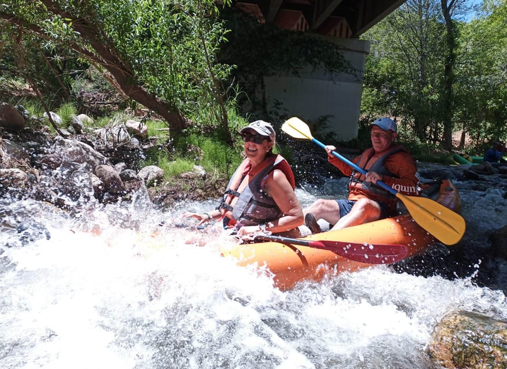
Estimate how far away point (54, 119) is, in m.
5.78
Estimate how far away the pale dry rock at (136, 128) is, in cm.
608.6
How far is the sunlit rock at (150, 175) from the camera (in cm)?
503.5
